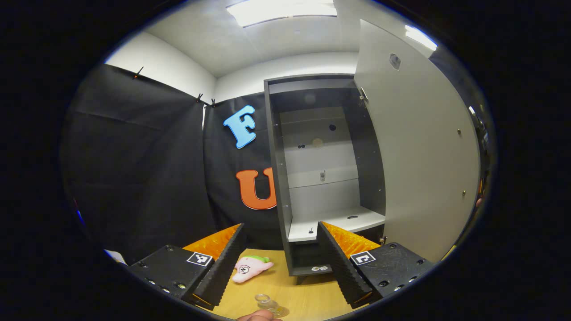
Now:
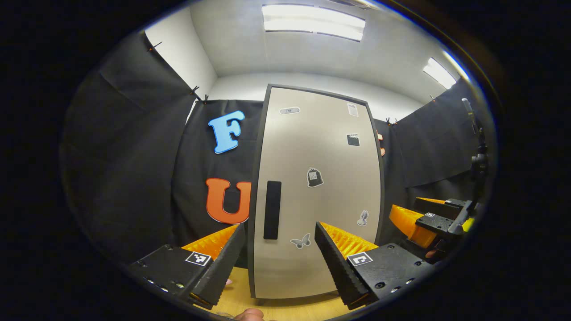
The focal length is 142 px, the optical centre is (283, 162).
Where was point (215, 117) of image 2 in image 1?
[228, 117]
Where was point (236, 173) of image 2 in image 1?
[260, 161]
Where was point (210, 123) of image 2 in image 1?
[225, 123]
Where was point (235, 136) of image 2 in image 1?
[251, 129]
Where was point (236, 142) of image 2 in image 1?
[254, 134]
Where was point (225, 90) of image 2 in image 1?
[228, 89]
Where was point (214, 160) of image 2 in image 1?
[238, 154]
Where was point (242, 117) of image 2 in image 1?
[252, 110]
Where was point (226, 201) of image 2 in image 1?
[258, 189]
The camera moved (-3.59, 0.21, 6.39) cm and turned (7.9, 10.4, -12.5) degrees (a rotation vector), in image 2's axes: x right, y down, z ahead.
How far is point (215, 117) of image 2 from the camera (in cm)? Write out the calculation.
Same point in image 1: (228, 117)
Lens distortion: too large to triangulate
Depth by eye: about 90.0 cm
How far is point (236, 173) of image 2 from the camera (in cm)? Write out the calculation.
Same point in image 1: (260, 161)
Lens distortion: small
With the camera's turn undone = (260, 161) rotated by (-7.9, -10.4, 12.5) degrees = (231, 173)
Parallax in x = 231 - 236 = -5 px, too small to triangulate
Depth by eye: about 77.8 cm
